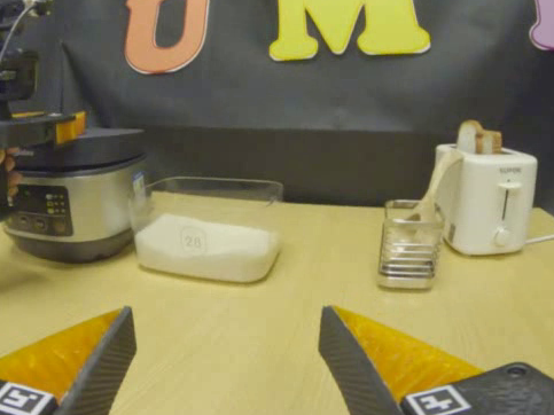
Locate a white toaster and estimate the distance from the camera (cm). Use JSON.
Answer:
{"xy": [491, 200], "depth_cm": 47.3}

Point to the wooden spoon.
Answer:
[430, 195]

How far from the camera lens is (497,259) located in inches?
19.36

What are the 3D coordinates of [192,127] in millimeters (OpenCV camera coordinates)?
(-210, -228, 911)

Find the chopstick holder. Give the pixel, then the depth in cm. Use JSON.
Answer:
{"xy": [410, 247], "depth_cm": 43.8}

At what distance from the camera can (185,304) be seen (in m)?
0.419

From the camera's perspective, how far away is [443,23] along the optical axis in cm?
61.8

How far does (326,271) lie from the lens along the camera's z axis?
51.1 centimetres

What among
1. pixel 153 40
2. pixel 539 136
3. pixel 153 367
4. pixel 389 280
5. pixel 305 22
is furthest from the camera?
pixel 153 40

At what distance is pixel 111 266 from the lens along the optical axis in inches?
19.89

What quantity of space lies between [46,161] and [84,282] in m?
0.195

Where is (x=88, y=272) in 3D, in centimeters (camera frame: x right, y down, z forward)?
(-26.3, 10.9, 48.3)

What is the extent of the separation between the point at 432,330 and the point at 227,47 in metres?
0.801

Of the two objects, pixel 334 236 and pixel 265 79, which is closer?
pixel 334 236

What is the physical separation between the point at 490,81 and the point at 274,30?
48.7cm

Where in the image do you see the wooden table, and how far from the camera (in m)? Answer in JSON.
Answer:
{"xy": [240, 372], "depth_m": 0.303}

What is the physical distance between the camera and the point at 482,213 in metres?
0.481

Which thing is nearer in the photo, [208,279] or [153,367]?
[153,367]

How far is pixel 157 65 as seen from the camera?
91.9 centimetres

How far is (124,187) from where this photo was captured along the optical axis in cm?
51.7

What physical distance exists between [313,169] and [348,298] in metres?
0.443

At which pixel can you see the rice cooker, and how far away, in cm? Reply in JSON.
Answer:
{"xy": [75, 200], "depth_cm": 46.4}
